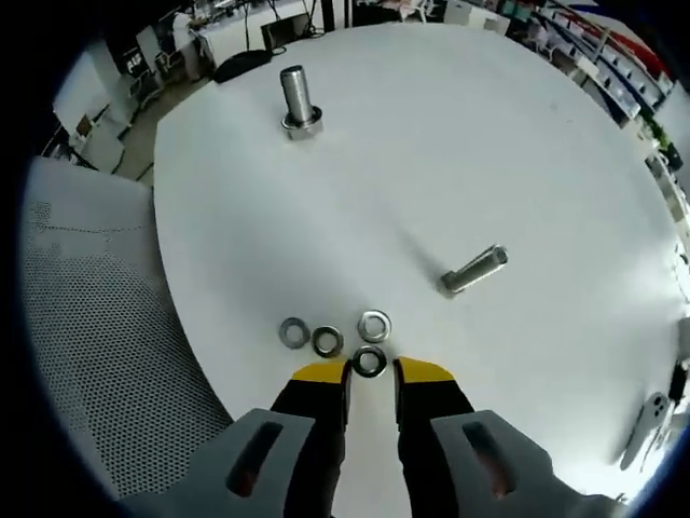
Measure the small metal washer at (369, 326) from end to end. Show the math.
Actual span ~ 1.9 cm
Edge pixels: (357, 326), (390, 326)
Apparent span = 390 - 357 = 33 px
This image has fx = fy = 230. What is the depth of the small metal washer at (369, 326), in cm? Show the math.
Depth = focal length * actual span / apparent span = 230 * 1.9 / 33 = 13.2 cm
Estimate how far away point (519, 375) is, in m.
0.112
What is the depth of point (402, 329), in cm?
12.6
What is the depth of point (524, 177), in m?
0.162
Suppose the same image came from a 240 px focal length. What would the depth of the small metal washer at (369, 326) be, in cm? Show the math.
Depth = focal length * actual span / apparent span = 240 * 1.9 / 33 = 13.8 cm
